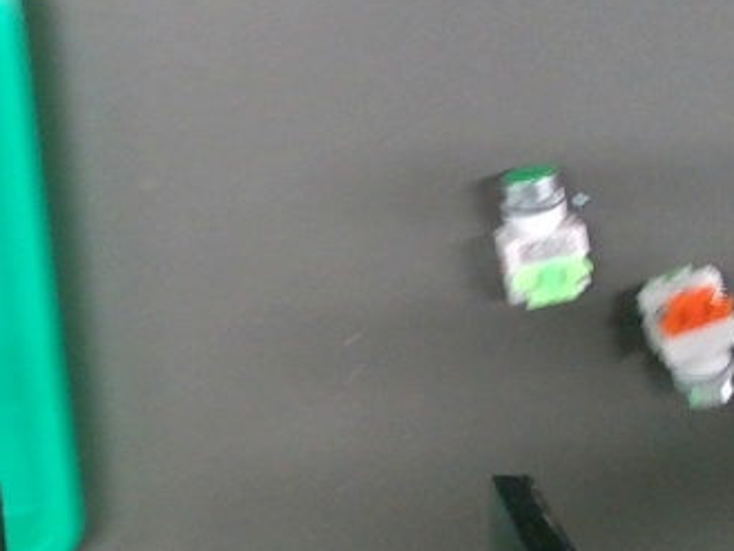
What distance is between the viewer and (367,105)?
418 millimetres

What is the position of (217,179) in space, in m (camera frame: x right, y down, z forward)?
(-0.075, -0.048, 0.426)

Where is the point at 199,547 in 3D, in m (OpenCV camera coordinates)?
(-0.095, 0.153, 0.493)

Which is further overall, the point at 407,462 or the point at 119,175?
the point at 407,462

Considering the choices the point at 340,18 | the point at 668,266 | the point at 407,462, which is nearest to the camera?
the point at 340,18

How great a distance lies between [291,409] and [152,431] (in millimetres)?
76

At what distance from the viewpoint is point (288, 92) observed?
414 millimetres

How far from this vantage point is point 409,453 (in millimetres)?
480

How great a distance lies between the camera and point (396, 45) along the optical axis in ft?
1.343

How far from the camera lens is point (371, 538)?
496mm

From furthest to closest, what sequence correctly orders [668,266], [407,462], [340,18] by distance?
[407,462] > [668,266] > [340,18]

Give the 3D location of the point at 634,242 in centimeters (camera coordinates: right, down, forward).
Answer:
(13.4, -1.8, 44.8)

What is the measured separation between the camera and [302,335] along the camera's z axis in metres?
0.455

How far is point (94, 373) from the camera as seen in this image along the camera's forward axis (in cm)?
45.6

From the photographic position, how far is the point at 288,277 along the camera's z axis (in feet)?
1.459

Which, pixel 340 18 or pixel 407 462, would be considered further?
pixel 407 462

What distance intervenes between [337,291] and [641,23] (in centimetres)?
19.7

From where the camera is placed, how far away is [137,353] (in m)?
0.454

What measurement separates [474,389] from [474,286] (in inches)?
2.27

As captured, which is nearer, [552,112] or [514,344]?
[552,112]

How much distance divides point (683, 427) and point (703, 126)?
16.3 centimetres

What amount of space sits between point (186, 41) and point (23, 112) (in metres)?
0.083

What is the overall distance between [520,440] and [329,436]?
104mm
